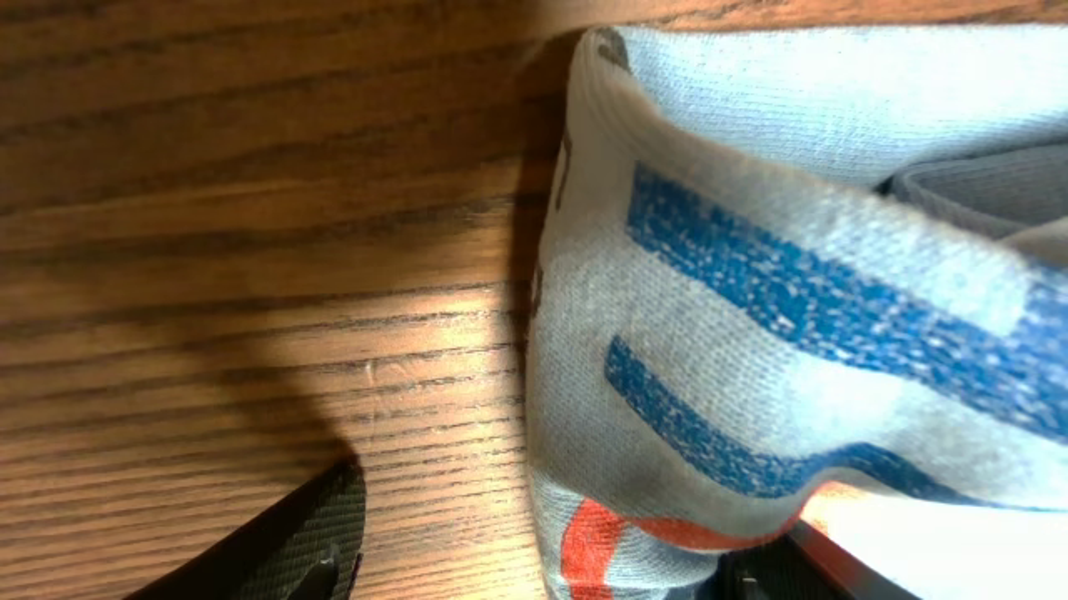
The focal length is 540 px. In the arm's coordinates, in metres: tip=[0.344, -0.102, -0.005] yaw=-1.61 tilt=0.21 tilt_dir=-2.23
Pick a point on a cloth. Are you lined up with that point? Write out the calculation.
Cloth: at (798, 325)
Where the gripper would land: (524, 460)
Error right in the picture ≈ 0.020 m
Error up in the picture ≈ 0.052 m
Picture right, in the arm's axes = (cos(yaw), sin(yaw)) = (cos(-1.61), sin(-1.61)) = (-0.039, -0.999)
Picture up, in the arm's axes = (-sin(yaw), cos(yaw)) = (0.999, -0.039)
Move = error right × picture right + error up × picture up = 0.020 × (-0.039, -0.999) + 0.052 × (0.999, -0.039) = (0.051, -0.022) m
Goal = tip + move = (0.344, -0.102) + (0.051, -0.022) = (0.395, -0.124) m
Length of the move = √(0.051² + (-0.022)²) = 0.056 m
Lined up (within 0.02 m)? 0.056 ≥ 0.02, so no
